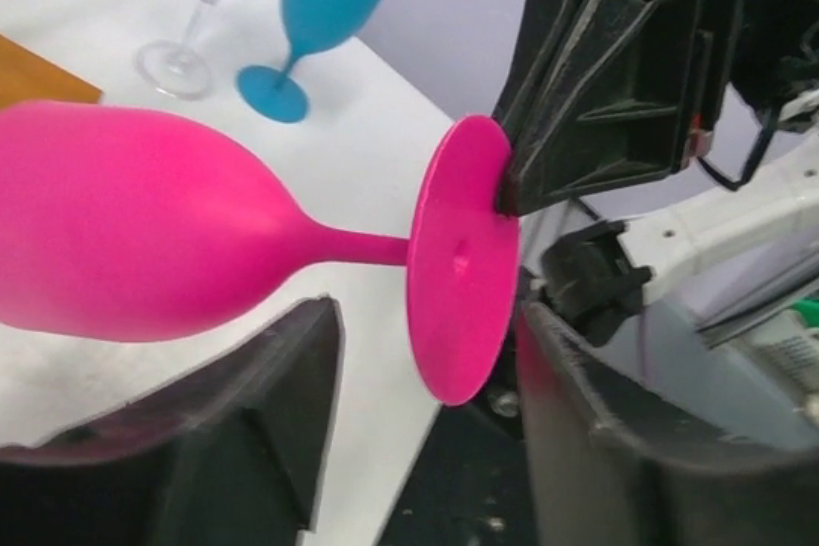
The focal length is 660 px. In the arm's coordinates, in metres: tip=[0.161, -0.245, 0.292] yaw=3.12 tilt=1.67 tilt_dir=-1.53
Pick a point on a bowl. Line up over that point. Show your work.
Bowl: pixel (107, 225)
Going straight down, the gripper lands at: (422, 313)
Offset right in the picture ≈ -0.069 m
Offset up in the picture ≈ 0.017 m
Picture right, in the arm's axes = (cos(yaw), sin(yaw)) = (cos(3.12), sin(3.12)) = (-1.000, 0.022)
Picture up, in the arm's axes = (-sin(yaw), cos(yaw)) = (-0.022, -1.000)
Move = offset right × picture right + offset up × picture up = -0.069 × (-1.000, 0.022) + 0.017 × (-0.022, -1.000) = (0.069, -0.019) m
New position = tip + move = (0.161, -0.245) + (0.069, -0.019) = (0.230, -0.264) m
Distance to move = √(0.069² + (-0.019)²) = 0.072 m
Lined up before moving (within 0.02 m)? 0.072 ≥ 0.02, so no
